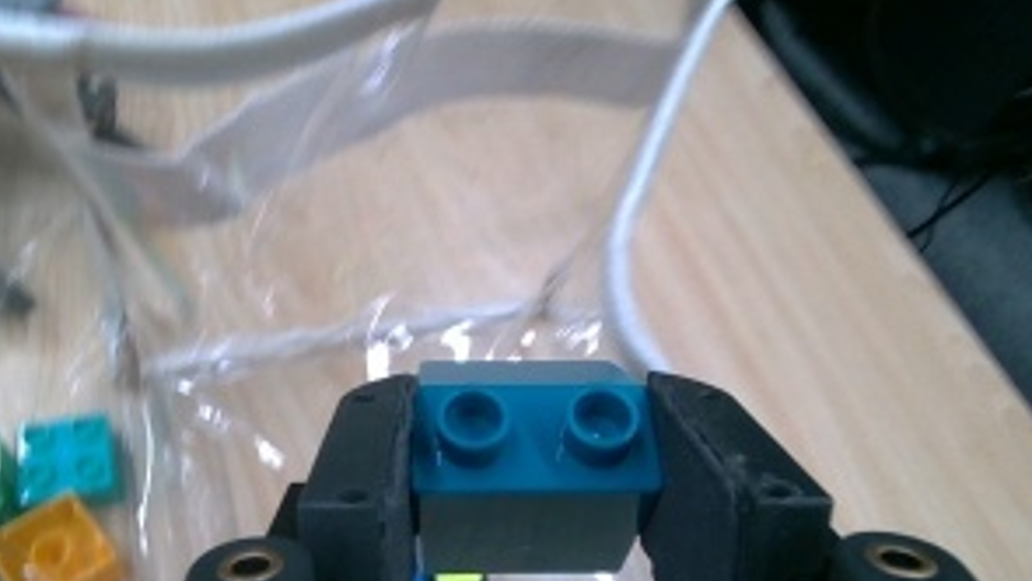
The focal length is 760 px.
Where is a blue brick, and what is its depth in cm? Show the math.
Pixel: (68, 446)
Opposite edges: (19, 460), (117, 460)
Size in pixels = 117 - 19 = 98 px
Physical size ≈ 3.4 cm
Distance = focal length × physical size / size in pixels = 760 × 3.4 / 98 = 26.4 cm
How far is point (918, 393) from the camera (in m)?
0.390
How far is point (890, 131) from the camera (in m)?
1.522
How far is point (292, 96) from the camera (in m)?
0.192
